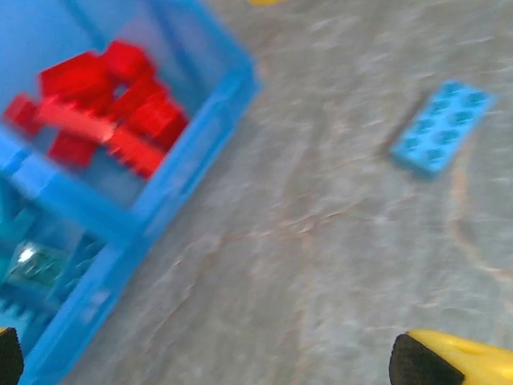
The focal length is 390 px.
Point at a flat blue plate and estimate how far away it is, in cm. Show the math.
Position in the image: (441, 128)
Opposite edges: (410, 169), (469, 87)
Span in pixels = √((469 - 410)² + (169 - 87)²) = 101 px
Real span ≈ 6.6 cm
Depth = focal length × real span / span in pixels = 390 × 6.6 / 101 = 25.5 cm
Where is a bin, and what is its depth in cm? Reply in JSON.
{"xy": [139, 223], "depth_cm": 26.0}
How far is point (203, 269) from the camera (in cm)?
29.6
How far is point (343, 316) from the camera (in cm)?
25.3
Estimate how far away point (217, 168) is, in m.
0.321
